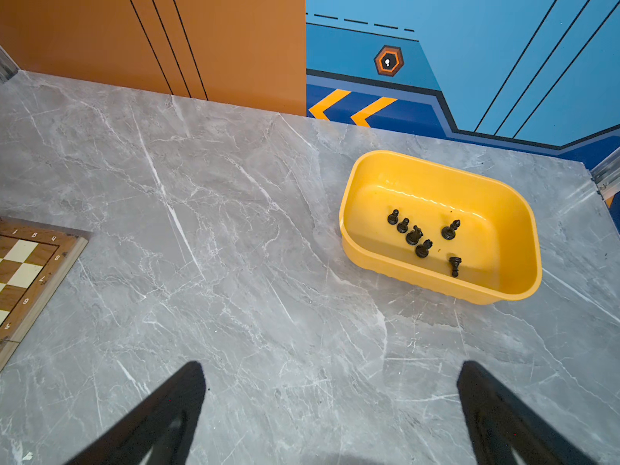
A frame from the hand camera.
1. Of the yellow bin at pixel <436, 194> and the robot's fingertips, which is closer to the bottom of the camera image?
the robot's fingertips
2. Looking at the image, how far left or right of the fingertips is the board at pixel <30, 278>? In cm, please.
left 34.8
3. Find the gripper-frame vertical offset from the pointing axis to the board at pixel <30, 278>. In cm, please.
down 10.2
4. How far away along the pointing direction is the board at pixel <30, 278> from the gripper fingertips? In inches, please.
7.4
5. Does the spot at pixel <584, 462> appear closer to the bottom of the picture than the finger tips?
yes
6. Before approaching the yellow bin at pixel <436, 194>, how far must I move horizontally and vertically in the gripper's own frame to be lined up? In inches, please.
right 6.6; down 2.1
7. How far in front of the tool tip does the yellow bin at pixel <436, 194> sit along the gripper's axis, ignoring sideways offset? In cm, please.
31.7
